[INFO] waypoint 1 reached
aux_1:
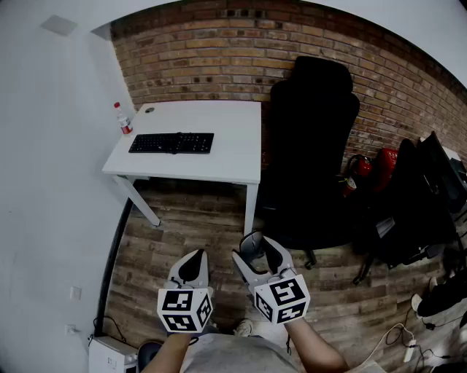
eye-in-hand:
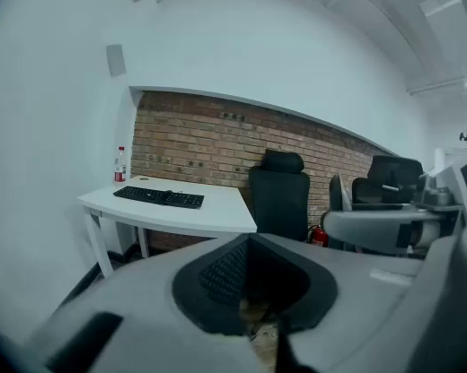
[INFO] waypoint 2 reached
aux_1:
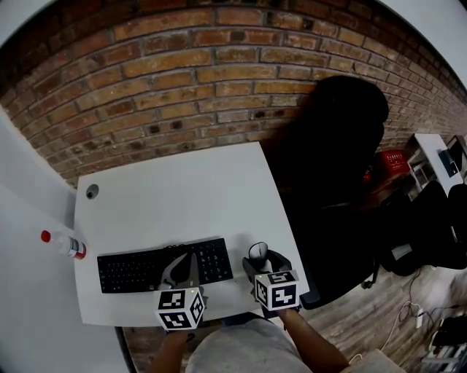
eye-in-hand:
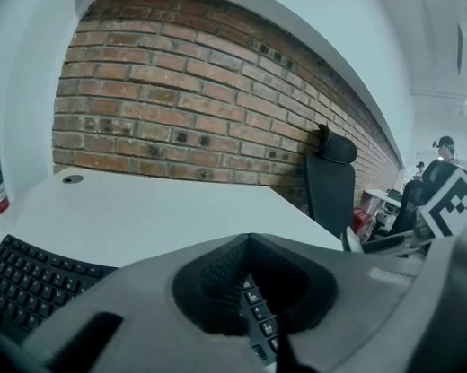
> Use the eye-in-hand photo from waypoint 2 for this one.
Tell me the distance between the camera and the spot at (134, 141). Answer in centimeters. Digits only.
36.9
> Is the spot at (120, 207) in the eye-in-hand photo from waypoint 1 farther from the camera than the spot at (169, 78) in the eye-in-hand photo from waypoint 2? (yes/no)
Yes
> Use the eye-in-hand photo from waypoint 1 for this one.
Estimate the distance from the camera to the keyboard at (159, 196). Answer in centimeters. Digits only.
60.4
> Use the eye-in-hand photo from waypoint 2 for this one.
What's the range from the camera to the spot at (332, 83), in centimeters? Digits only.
50.5
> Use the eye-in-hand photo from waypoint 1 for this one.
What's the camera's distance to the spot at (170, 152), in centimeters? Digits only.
98.1
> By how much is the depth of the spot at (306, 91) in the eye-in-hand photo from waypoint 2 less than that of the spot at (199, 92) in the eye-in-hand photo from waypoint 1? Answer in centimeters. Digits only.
32.3
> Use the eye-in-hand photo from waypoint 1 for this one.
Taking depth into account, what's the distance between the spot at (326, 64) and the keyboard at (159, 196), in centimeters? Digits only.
164.9
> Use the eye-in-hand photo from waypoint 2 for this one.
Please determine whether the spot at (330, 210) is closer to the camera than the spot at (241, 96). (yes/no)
No
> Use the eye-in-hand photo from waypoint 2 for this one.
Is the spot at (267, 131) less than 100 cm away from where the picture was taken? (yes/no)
Yes
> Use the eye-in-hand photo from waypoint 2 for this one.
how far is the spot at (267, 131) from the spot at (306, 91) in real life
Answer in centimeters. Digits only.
29.8
